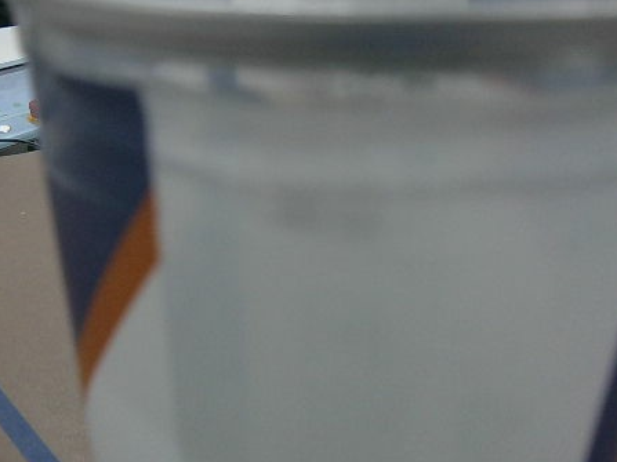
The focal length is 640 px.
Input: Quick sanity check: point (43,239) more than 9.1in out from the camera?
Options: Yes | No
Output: Yes
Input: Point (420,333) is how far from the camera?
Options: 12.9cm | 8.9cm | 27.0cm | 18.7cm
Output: 12.9cm
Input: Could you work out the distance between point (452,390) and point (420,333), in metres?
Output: 0.017m.
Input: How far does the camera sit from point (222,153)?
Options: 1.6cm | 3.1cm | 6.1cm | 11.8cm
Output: 11.8cm
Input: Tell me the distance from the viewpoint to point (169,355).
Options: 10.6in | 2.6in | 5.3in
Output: 5.3in
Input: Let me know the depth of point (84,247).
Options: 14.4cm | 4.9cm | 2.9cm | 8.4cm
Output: 14.4cm
